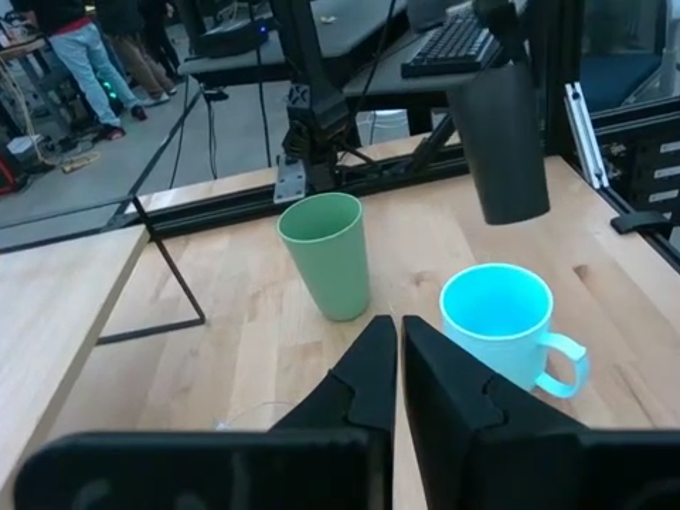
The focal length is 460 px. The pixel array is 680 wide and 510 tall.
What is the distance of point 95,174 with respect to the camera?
347.0cm

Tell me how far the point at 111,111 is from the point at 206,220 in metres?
3.87

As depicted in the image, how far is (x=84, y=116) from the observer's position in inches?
167.17

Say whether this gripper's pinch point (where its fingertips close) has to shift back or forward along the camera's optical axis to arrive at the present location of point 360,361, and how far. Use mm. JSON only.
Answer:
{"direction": "back", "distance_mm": 30}

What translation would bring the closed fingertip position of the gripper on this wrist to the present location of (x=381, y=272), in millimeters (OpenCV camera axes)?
(38, 2, 451)

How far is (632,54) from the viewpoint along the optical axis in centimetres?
171.5

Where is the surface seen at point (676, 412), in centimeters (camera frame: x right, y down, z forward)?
(26.1, 12.2, 34.1)

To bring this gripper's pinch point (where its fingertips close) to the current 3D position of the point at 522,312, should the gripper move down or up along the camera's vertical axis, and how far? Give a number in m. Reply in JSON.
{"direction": "down", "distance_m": 0.029}

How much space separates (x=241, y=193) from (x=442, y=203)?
1.115 ft

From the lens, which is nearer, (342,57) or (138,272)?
(138,272)

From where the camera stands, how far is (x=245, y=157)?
307.5 cm

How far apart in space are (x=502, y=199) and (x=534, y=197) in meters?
0.03

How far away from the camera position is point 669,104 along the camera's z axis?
0.69m

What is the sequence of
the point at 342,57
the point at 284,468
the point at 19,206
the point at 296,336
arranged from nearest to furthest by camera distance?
the point at 284,468 → the point at 296,336 → the point at 342,57 → the point at 19,206

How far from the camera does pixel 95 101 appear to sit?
12.730ft

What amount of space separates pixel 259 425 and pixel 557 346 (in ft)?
0.88

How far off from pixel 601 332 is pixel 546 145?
37.0 cm

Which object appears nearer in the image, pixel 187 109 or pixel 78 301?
pixel 78 301

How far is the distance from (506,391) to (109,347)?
59.0cm

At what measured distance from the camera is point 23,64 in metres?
3.84

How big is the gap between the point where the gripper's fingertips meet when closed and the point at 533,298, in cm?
29.8

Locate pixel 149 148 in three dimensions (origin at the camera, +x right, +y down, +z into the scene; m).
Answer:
(-1.515, -0.852, 3.703)

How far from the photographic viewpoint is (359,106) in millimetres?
765

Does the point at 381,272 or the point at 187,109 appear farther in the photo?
the point at 187,109

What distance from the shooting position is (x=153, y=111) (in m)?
4.46

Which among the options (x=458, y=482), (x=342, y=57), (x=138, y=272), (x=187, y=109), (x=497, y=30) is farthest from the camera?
(x=187, y=109)

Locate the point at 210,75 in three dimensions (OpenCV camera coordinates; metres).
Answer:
(-0.306, -0.424, 1.095)
